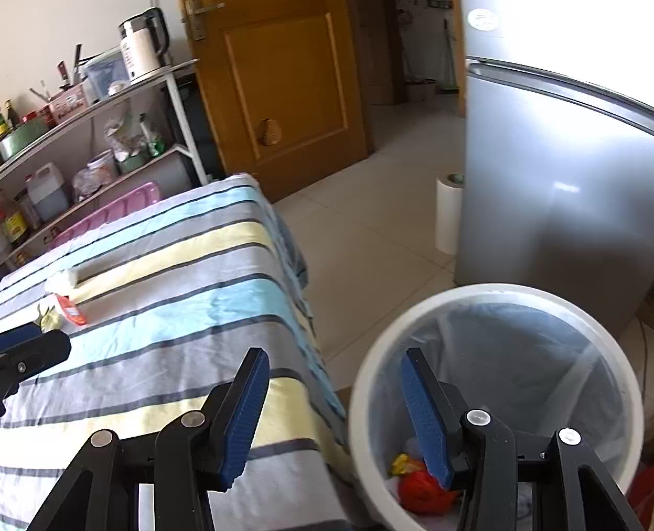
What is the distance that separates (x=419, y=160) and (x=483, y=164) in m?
1.097

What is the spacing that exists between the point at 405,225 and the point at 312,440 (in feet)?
3.558

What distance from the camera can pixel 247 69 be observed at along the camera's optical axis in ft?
3.563

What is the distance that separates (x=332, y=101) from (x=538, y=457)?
1582mm

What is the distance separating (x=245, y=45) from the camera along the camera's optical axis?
1026 mm

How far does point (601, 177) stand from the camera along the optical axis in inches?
15.01

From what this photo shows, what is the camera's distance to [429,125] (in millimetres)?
2088

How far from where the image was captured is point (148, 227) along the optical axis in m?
0.399

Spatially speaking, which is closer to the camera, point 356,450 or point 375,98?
point 356,450

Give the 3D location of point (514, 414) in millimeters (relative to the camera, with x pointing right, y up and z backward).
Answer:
(216, -171, -297)

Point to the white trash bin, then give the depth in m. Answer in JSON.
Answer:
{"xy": [492, 295], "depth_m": 0.270}

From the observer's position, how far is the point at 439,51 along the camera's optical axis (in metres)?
2.822

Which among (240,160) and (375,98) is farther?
(375,98)

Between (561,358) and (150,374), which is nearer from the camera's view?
(150,374)

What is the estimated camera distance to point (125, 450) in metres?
0.063

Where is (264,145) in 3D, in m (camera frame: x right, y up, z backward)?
(-0.268, 0.515, -1.302)

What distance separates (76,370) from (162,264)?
149mm

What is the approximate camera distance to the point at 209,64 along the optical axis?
98.4cm
